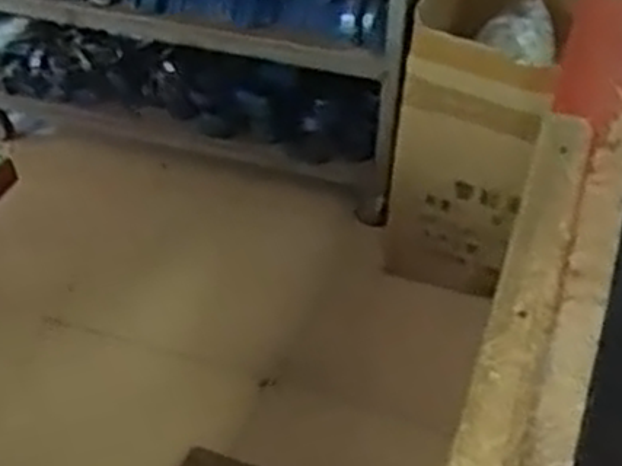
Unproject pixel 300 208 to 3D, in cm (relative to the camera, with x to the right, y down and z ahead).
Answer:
(-2.3, -5.3, 234.1)

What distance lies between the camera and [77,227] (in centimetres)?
229.8

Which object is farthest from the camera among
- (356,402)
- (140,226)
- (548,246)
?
(140,226)

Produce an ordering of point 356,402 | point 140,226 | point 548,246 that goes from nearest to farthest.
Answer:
point 548,246, point 356,402, point 140,226

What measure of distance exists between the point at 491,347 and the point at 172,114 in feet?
5.941

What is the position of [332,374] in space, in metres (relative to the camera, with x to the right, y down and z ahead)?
(0.043, 0.285, 2.108)

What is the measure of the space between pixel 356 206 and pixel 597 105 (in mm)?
1364

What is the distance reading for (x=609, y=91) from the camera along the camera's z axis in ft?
3.247

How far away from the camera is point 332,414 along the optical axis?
205.5 centimetres

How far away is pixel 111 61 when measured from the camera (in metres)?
2.373

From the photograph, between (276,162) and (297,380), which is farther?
(276,162)

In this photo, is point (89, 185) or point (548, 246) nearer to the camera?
point (548, 246)

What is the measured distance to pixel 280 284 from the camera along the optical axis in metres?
2.251

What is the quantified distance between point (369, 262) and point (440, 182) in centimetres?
23.3

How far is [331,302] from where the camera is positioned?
221.1 centimetres

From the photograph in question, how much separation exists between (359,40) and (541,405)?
166.0 centimetres

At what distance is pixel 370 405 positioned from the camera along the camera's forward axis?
2.049 metres

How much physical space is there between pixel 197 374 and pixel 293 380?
0.250 metres

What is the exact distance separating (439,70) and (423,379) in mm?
598

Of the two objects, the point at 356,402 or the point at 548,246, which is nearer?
the point at 548,246

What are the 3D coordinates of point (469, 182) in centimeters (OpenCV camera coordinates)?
(31.4, -9.9, 211.5)

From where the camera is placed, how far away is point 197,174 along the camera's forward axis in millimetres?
2379

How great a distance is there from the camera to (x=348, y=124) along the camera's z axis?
2317 millimetres
